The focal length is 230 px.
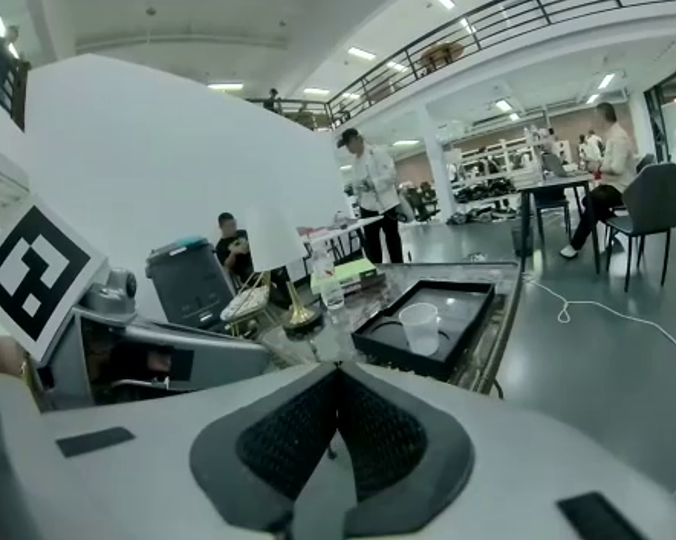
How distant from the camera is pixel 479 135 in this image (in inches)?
143.90

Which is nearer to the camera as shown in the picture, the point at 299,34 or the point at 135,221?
the point at 135,221

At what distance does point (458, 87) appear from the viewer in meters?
2.914

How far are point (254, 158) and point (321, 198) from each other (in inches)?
45.08

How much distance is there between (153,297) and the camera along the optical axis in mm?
1690

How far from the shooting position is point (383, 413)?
3.06 inches

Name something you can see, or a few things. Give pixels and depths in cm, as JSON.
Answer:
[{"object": "cup", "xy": [421, 328], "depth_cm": 37.8}, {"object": "tray", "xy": [386, 348], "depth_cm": 43.3}]

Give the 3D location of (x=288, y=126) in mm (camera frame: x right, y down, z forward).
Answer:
(-702, -2007, 2848)

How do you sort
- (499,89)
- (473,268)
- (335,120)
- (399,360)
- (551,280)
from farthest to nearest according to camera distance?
(335,120), (499,89), (551,280), (473,268), (399,360)

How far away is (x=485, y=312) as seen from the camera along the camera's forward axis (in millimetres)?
458

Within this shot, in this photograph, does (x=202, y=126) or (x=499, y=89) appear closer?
(x=202, y=126)

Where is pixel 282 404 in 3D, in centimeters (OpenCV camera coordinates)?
(-1.9, 4.7, 7.4)

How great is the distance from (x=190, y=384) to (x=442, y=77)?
15.456ft

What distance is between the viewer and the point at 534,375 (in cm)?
85.7

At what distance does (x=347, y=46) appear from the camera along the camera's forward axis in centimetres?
363.6

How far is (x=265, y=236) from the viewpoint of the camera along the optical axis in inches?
22.44

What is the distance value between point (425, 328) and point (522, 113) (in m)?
5.345

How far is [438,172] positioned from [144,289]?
174.61 inches
